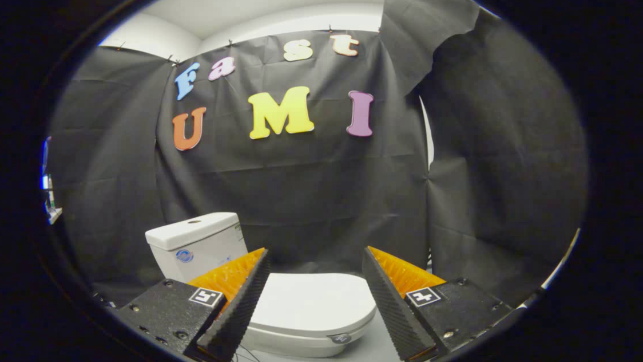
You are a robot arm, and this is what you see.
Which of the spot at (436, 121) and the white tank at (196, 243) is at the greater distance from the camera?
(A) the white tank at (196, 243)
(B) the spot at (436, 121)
(B)
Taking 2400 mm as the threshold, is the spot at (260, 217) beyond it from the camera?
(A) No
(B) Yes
(A)
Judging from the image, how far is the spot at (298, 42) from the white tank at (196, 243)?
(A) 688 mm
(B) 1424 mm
(B)
